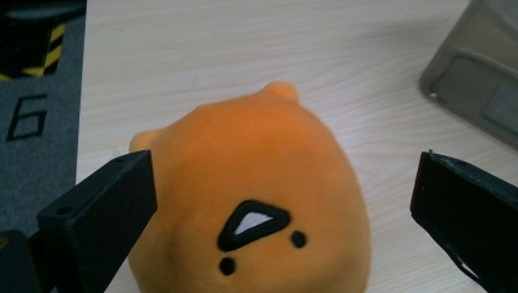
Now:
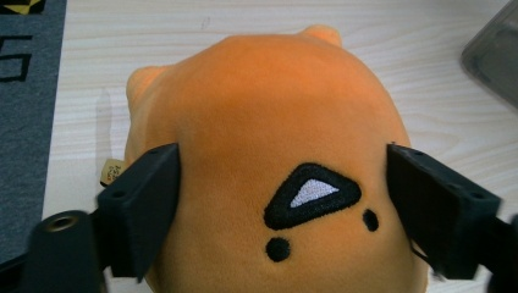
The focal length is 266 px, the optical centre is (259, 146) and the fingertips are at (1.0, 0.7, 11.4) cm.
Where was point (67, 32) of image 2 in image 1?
[83, 104]
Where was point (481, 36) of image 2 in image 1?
[433, 63]
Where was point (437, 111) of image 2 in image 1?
[401, 135]
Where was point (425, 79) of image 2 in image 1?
[389, 108]
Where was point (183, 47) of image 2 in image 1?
[178, 104]
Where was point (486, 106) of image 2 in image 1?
[445, 125]
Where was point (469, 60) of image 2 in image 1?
[426, 85]
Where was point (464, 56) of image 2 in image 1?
[422, 83]
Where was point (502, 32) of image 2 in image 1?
[456, 57]
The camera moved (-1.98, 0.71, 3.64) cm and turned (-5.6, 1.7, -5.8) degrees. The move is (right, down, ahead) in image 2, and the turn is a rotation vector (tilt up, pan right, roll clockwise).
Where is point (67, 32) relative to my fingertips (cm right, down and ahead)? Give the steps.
Same point in image 1: (83, 104)
Lens distortion: small
Without the rotation = (83, 104) rotated by (5.6, -1.7, 5.8) degrees = (74, 57)
Parallax in y = 57 - 32 = 25 px
Pixels from centre = 57 - 146 = -89 px
Depth = (focal length * move down - pixels from centre * move ahead) / parallax = (266 * 0.71 - (-89) * 3.64) / 25 = (188.86 - (-323.96)) / 25 = 512.82 / 25 = 20.5 cm
Right of the camera: about -14.9 cm
Down from the camera: about -8.9 cm
From the fingertips = (right, down, depth) - fingertips = (-14.9, -8.9, 20.5) - (1.0, 0.7, 11.4) = (-15.9, -9.6, 9.1) cm
Between the fingers? no
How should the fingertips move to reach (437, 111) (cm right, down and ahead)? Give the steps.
Same point in image 1: (401, 135)
Lens distortion: small
Without the rotation = (401, 135) rotated by (5.6, -1.7, 5.8) degrees = (394, 123)
Parallax in x = 394 - 437 = -43 px
Pixels from centre = 394 - 259 = 135 px
Depth = (focal length * move right - pixels from centre * move ahead) / parallax = (266 * (-1.98) - 135 * 3.64) / (-43) = (-526.68 - 491.4) / (-43) = -1018.08 / (-43) = 23.7 cm
Right of the camera: about 16.1 cm
Down from the camera: about -3.2 cm
From the fingertips = (right, down, depth) - fingertips = (16.1, -3.2, 23.7) - (1.0, 0.7, 11.4) = (15.1, -3.9, 12.3) cm
Between the fingers? no
